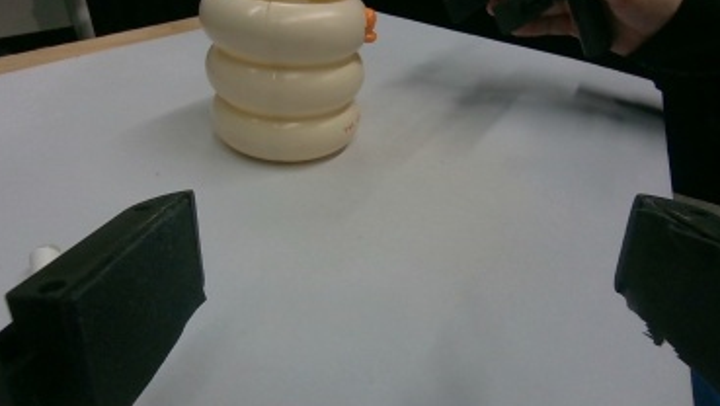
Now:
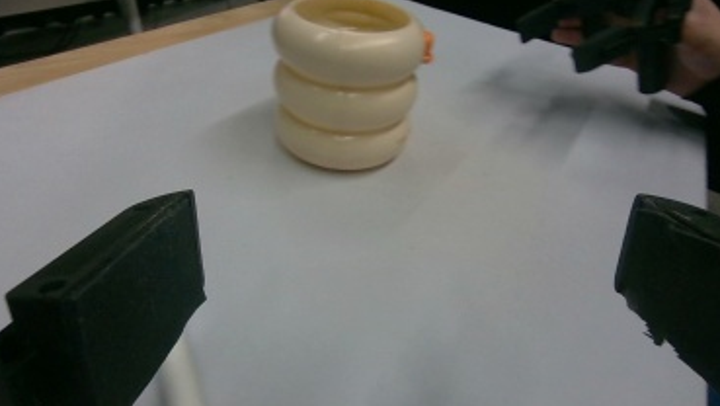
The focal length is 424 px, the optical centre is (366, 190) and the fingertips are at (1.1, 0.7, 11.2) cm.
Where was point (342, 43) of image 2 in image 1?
[277, 17]
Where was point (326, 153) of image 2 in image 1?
[267, 143]
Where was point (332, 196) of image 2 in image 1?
[274, 189]
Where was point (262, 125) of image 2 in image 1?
[199, 122]
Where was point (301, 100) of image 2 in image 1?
[237, 86]
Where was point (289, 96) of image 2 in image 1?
[225, 83]
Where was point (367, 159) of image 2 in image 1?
[313, 148]
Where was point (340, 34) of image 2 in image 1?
[275, 6]
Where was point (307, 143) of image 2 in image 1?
[246, 134]
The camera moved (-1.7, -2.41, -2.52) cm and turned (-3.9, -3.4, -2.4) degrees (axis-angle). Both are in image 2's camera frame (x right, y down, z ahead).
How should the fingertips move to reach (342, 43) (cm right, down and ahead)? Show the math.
In image 1: (277, 17)
Lens distortion: small
Corrected for the turn = (277, 17) rotated by (3.9, 3.4, 2.4) degrees = (309, -19)
Shift in y = -19 - 43 = -62 px
Pixels from centre = -19 - 190 = -209 px
Depth = (focal length · move down - pixels from centre · move ahead) / shift = (424 · (-2.41) - (-209) · (-2.52)) / (-62) = (-1021.84 - 526.68) / (-62) = -1548.52 / (-62) = 25.0 cm
Right of the camera = (x - centre x) · depth / focal length = (342 - 366) · 25.0 / 424 = -1.4 cm
Down from the camera = (y - centre y) · depth / focal length = (43 - 190) · 25.0 / 424 = -8.7 cm
From the fingertips = (right, down, depth) - fingertips = (-1.4, -8.7, 25.0) - (1.1, 0.7, 11.2) = (-2.5, -9.4, 13.8) cm
Is that point where the fingertips would close? no
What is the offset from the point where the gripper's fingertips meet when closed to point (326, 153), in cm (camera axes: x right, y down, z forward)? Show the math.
In image 1: (267, 143)
Lens distortion: small
Corrected for the turn = (267, 143) rotated by (3.9, 3.4, 2.4) degrees = (295, 111)
Shift in y = 111 - 153 = -42 px
Pixels from centre = 111 - 190 = -79 px
Depth = (focal length · move down - pixels from centre · move ahead) / shift = (424 · (-2.41) - (-79) · (-2.52)) / (-42) = (-1021.84 - 199.08) / (-42) = -1220.92 / (-42) = 29.1 cm
Right of the camera = (x - centre x) · depth / focal length = (326 - 366) · 29.1 / 424 = -2.7 cm
Down from the camera = (y - centre y) · depth / focal length = (153 - 190) · 29.1 / 424 = -2.5 cm
From the fingertips = (right, down, depth) - fingertips = (-2.7, -2.5, 29.1) - (1.1, 0.7, 11.2) = (-3.8, -3.2, 17.9) cm
Is that point where the fingertips would close? no
